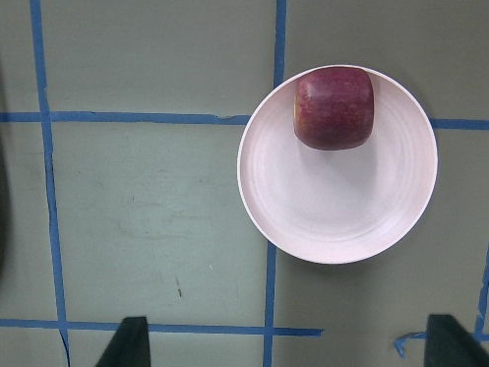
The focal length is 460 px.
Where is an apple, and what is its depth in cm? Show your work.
Position in the image: (334, 108)
Endpoints: (333, 67), (333, 150)
Size in the image = 150 - 67 = 83 px
Actual size ≈ 7.1 cm
Distance = focal length × actual size / size in the image = 460 × 7.1 / 83 = 39.3 cm
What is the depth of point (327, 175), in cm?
47.8
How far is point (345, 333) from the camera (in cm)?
52.8
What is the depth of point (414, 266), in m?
0.506
